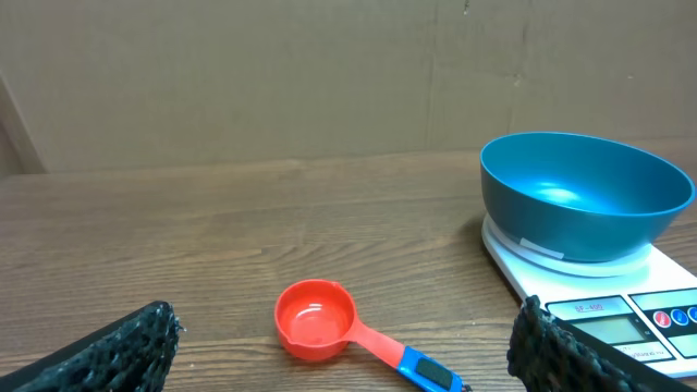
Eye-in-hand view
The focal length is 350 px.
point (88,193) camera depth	52.5 cm
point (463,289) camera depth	33.3 cm
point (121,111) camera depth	55.5 cm
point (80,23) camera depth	49.3 cm
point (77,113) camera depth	55.2 cm
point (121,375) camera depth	7.5 cm
